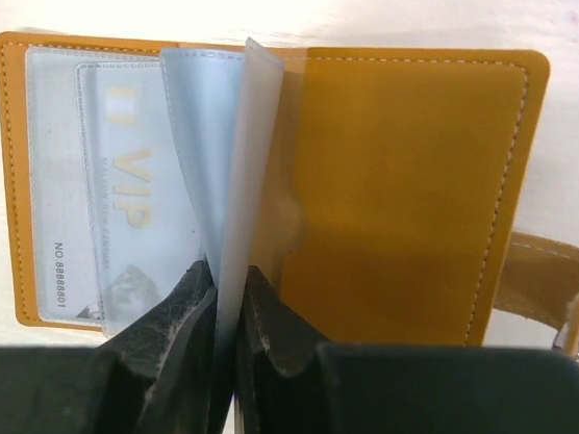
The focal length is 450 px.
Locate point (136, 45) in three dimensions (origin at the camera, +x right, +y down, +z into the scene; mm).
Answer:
(-48, -54, 136)

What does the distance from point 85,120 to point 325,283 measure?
95 mm

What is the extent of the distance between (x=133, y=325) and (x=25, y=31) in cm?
11.0

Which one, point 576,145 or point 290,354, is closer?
point 290,354

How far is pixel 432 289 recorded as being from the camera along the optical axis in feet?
0.506

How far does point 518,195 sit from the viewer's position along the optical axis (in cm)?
14.6

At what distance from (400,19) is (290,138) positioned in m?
0.048

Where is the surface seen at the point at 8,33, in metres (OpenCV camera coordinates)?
(-0.090, -0.059, 0.134)

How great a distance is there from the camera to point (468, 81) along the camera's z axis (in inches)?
5.47

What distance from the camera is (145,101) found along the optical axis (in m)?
0.136

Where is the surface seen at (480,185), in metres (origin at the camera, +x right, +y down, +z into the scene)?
(0.058, -0.010, 0.145)

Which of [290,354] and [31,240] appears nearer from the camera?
[290,354]

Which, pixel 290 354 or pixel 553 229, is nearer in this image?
pixel 290 354

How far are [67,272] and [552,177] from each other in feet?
0.538

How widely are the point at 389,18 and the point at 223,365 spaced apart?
0.360ft

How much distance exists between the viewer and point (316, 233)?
0.150m

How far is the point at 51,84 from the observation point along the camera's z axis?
0.443ft

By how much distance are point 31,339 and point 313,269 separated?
11.5 centimetres

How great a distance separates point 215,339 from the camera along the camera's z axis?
0.101 metres

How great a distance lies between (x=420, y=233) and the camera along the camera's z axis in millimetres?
149

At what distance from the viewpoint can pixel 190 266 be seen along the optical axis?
0.487ft
